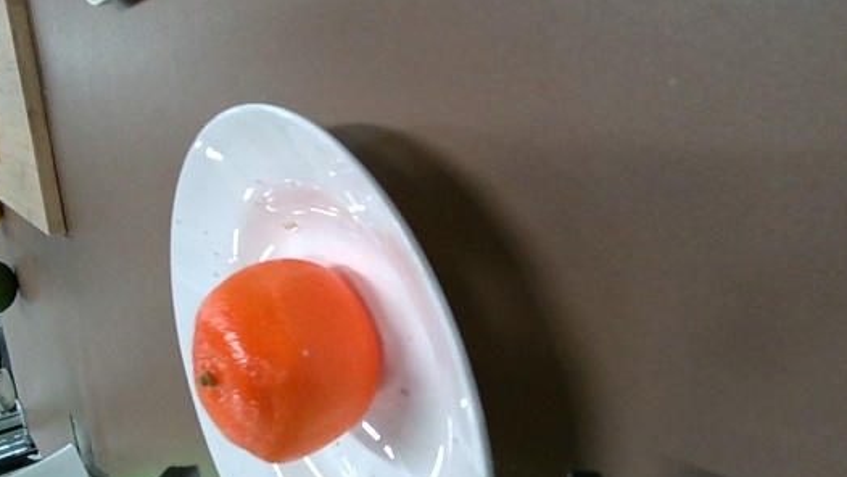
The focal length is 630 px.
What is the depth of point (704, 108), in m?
0.139
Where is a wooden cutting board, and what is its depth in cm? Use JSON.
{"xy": [24, 174], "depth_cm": 67.5}
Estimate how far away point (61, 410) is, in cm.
91.5
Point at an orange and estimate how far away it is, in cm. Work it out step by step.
Pixel: (285, 334)
Opposite edges: (233, 274), (335, 438)
Apparent size = √((335 − 233)² + (438 − 274)²) = 193 px
Actual size ≈ 7.2 cm
Distance from the camera = focal length × actual size / apparent size = 630 × 7.2 / 193 = 23.5 cm
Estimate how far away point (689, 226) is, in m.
0.147
